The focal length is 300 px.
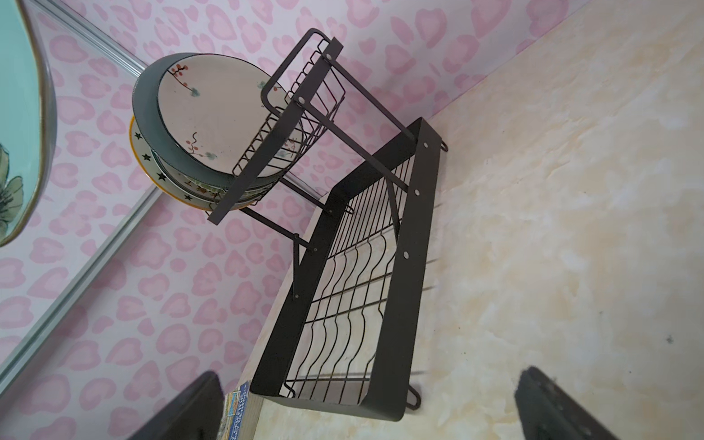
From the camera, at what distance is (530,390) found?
0.265ft

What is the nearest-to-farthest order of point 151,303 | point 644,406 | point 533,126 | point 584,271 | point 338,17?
1. point 644,406
2. point 584,271
3. point 533,126
4. point 338,17
5. point 151,303

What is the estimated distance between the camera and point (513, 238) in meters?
0.31

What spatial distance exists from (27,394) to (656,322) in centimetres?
96.8

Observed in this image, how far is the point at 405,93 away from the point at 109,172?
0.75m

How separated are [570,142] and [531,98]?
0.385 feet

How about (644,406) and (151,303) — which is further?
(151,303)

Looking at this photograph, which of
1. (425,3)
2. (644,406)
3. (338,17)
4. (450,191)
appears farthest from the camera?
(338,17)

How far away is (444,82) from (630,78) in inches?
13.94

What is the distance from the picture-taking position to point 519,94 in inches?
16.69

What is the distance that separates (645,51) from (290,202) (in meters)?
0.91

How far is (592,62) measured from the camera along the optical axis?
34.3cm

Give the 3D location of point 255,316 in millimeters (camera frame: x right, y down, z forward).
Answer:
(-273, 259, 886)

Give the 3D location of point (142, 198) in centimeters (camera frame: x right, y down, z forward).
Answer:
(-51.7, -5.1, 77.7)

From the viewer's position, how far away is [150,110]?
39.2 cm

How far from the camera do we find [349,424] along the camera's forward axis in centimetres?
36.8

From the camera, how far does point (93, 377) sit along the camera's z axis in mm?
678

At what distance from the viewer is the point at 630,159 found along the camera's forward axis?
25.1cm

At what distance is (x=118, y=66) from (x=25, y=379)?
28.34 inches

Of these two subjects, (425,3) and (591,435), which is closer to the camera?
(591,435)

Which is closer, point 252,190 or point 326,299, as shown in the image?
point 252,190

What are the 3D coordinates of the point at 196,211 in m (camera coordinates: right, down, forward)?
(-0.435, -0.022, 0.873)

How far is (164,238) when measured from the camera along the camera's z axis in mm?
815
